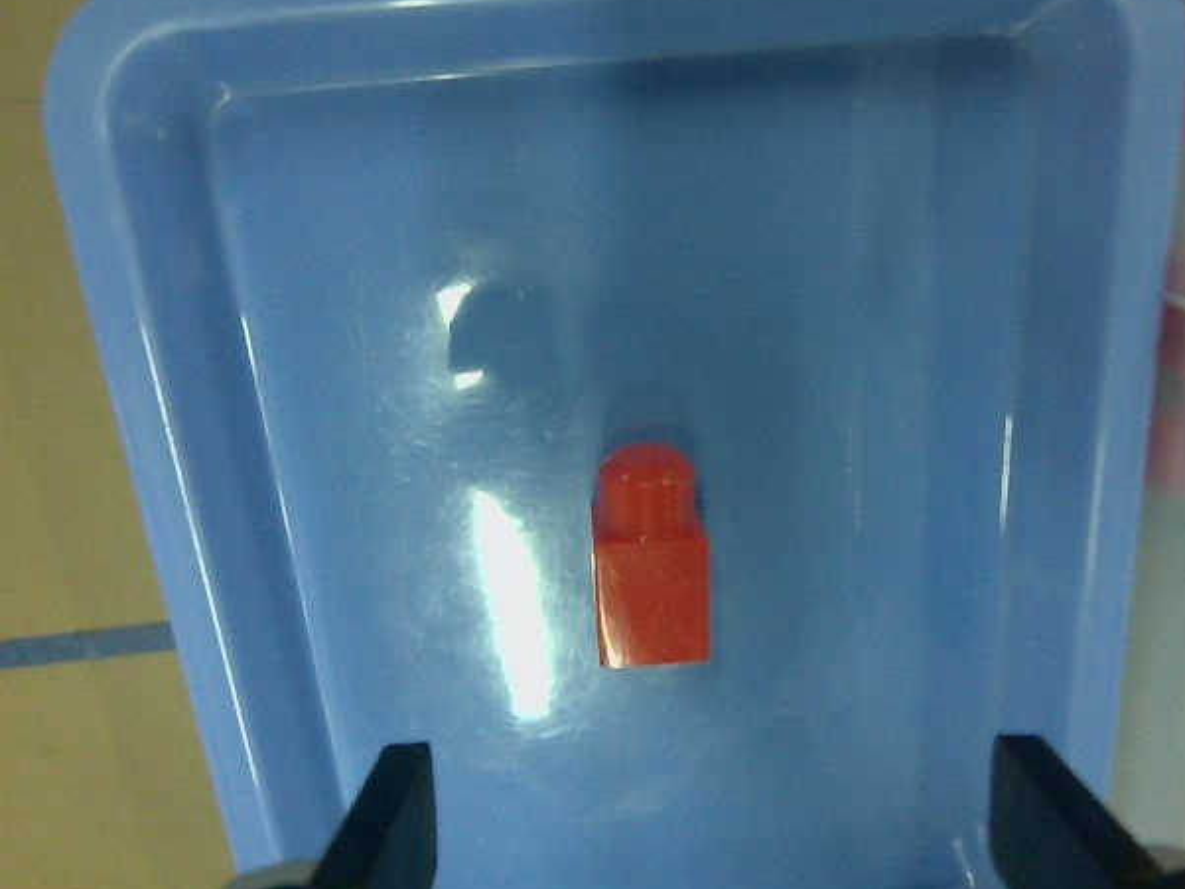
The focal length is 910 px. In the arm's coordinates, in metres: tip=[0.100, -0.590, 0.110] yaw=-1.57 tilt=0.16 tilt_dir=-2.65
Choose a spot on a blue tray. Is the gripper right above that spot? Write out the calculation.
Blue tray: at (298, 349)
Going straight down, the gripper lands at: (661, 574)
Gap right in the picture ≈ -0.094 m
Gap up in the picture ≈ 0.058 m
Picture right, in the arm's axes = (cos(yaw), sin(yaw)) = (cos(-1.57), sin(-1.57)) = (0.001, -1.000)
Picture up, in the arm's axes = (-sin(yaw), cos(yaw)) = (1.000, 0.001)
Move = gap right × picture right + gap up × picture up = -0.094 × (0.001, -1.000) + 0.058 × (1.000, 0.001) = (0.058, 0.094) m
New position = tip + move = (0.100, -0.590) + (0.058, 0.094) = (0.158, -0.496) m
Length of the move = √(0.058² + 0.094²) = 0.110 m
Lined up (within 0.02 m)? 0.110 ≥ 0.02, so no
